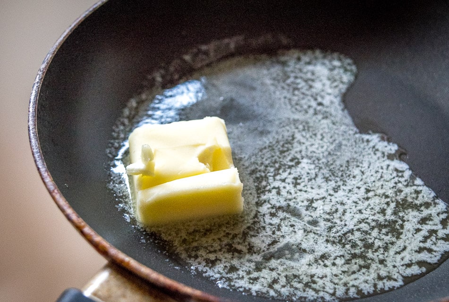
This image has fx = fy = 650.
From the image, estimate how long the butter sliver at (191, 198) really is.
Answer:
3.8 cm.
Width of the melting butter at (183, 171) please.
Answer:
3.7 cm.
What distance separates the butter sliver at (191, 198) from the camera?
Answer:
22.8 cm.
Checking: how far is the melting butter at (183, 171) from my camera right now?
Answer:
23.3 cm.
